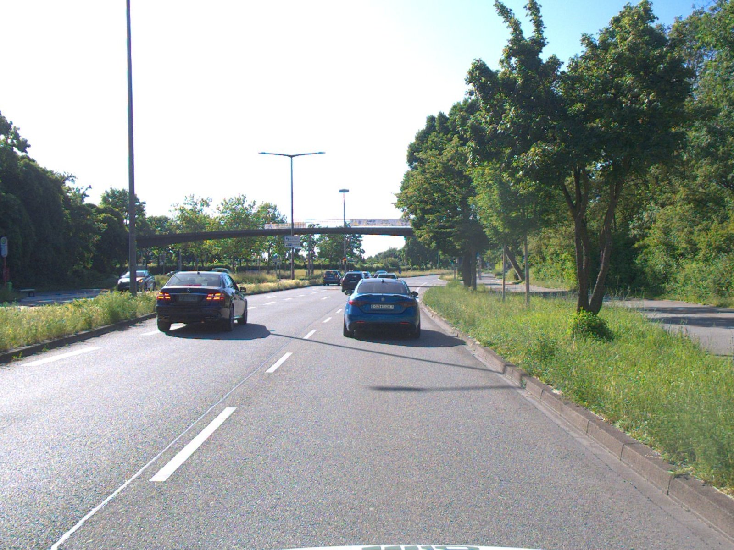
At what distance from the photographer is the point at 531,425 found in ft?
25.4

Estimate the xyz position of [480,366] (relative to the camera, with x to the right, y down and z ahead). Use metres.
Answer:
(1.94, 1.50, 12.64)

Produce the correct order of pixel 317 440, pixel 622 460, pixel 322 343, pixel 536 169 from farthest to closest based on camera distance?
pixel 322 343 > pixel 536 169 > pixel 317 440 > pixel 622 460

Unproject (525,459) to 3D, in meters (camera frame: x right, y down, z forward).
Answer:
(1.39, 1.53, 6.46)

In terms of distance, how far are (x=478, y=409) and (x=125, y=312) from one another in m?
15.1

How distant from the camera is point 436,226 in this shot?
52.2 metres

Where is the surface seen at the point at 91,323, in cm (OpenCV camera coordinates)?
(-646, 110, 1755)

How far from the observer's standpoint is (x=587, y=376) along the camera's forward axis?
8742mm

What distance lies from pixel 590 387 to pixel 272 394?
3.94m

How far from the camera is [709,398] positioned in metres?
6.50

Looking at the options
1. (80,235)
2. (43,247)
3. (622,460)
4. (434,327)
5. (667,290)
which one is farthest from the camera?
(80,235)

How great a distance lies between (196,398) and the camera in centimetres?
914

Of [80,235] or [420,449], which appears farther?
[80,235]

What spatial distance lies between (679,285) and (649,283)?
4.12 metres

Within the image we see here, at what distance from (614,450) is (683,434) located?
3.23ft

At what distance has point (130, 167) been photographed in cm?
2745

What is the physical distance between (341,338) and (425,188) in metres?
27.1

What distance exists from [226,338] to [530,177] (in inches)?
302

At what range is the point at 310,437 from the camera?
712cm

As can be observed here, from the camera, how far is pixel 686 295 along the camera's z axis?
29.7 m

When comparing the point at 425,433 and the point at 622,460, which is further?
the point at 425,433

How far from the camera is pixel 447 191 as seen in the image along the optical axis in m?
43.8

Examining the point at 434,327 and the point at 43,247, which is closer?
the point at 434,327
